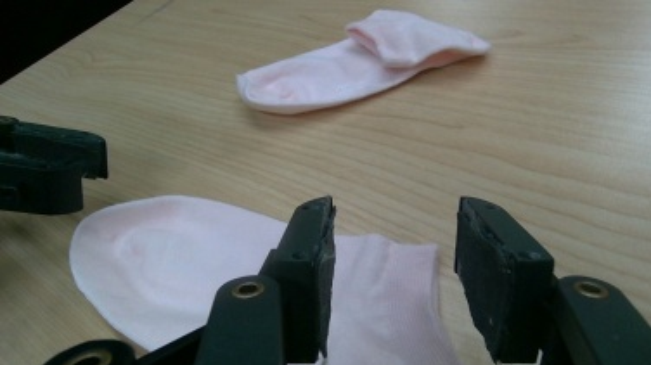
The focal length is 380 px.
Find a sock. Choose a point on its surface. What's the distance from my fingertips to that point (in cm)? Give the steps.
Where the fingertips would meet: at (395, 236), depth ≈ 11.2 cm
Sock: at (399, 44), depth ≈ 23.0 cm
Forward = object depth − fingertip depth = 23.0 − 11.2 = 11.8 cm
Right of the fingertips ≈ 1.2 cm
Down from the fingertips ≈ -10.9 cm
Straight-line distance = √(forward² + right² + down²) = √(11.8² + 1.2² + (-10.9)²) = 16.1 cm
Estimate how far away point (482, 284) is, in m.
0.083
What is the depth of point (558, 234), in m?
0.150
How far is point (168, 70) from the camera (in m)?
0.322
